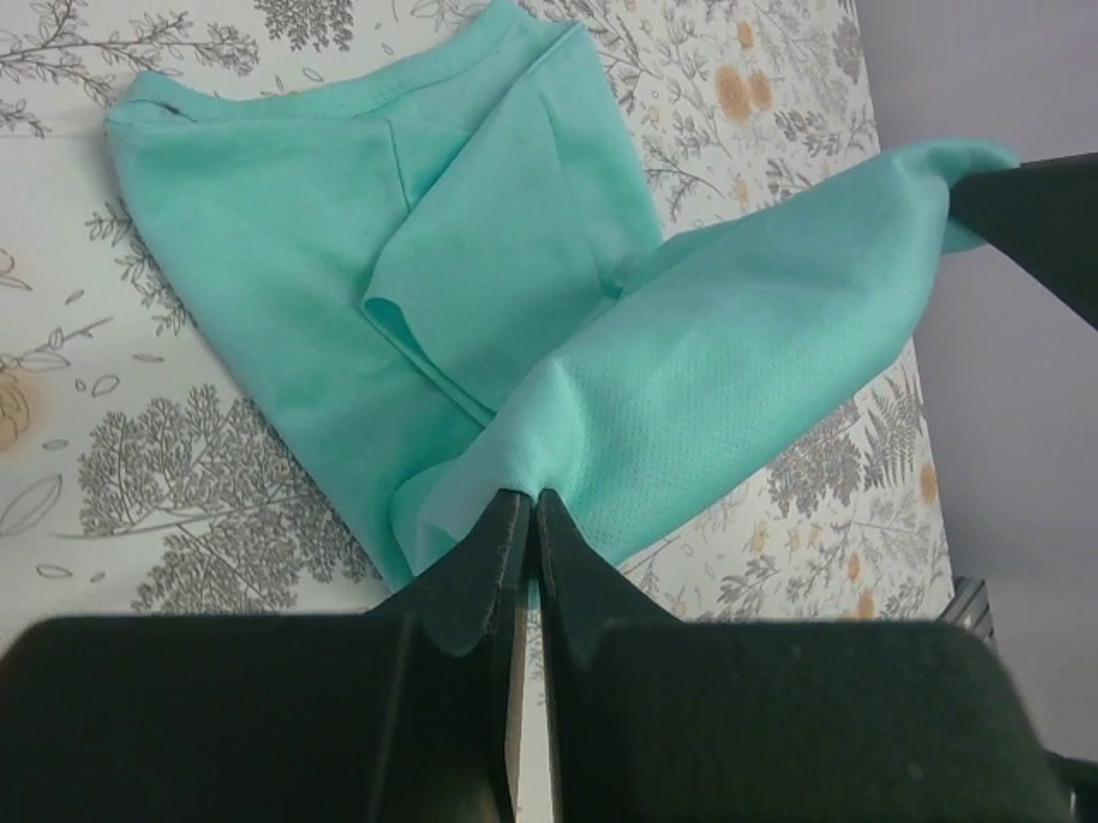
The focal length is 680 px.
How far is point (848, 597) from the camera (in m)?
0.515
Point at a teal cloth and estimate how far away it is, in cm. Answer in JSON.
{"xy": [414, 249], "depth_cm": 26.9}
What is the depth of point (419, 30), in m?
0.293
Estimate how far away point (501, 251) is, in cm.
30.0
